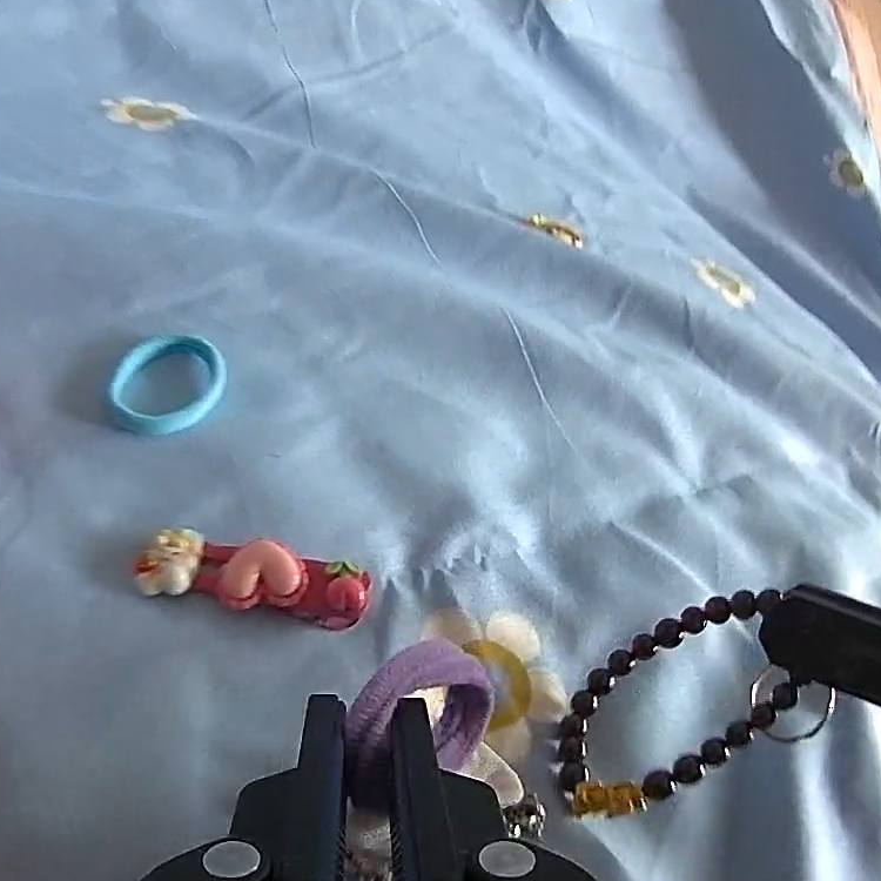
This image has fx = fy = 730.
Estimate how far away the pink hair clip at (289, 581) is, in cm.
18.5
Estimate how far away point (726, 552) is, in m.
0.236
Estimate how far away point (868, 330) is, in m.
0.459
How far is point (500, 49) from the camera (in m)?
0.417
